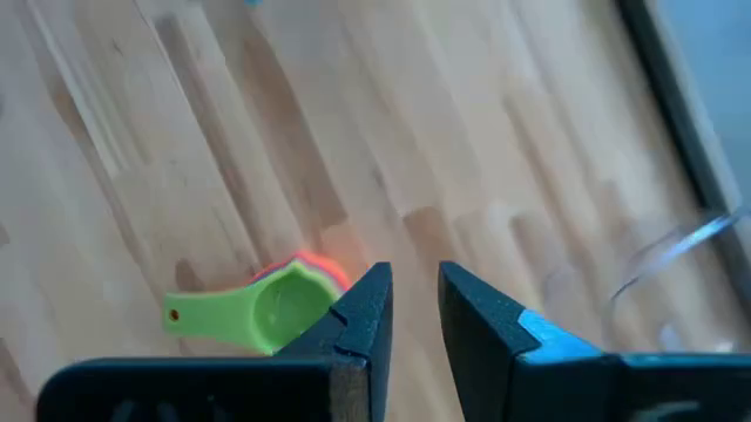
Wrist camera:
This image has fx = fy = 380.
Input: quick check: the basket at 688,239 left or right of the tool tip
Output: Right.
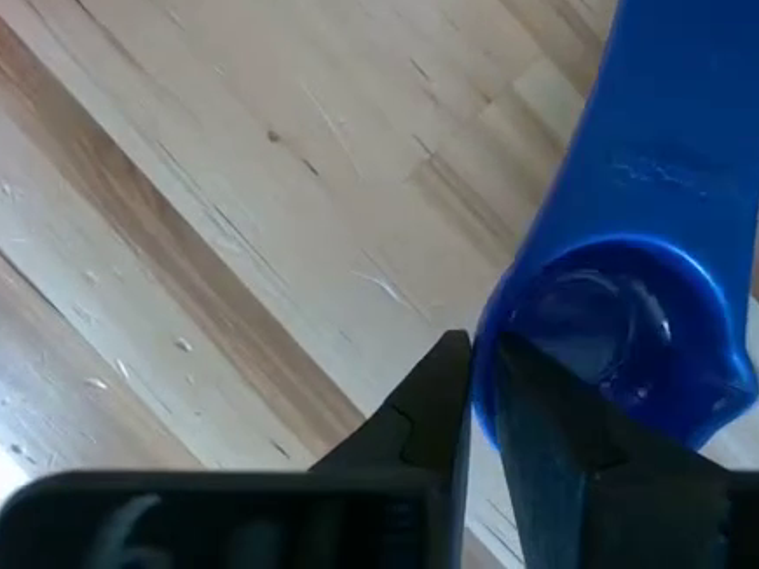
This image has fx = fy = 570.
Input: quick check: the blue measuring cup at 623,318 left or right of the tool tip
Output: Right.
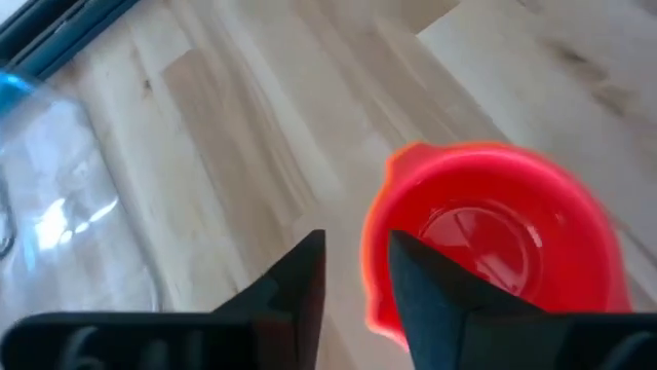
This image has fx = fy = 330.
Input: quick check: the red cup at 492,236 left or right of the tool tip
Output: Right.
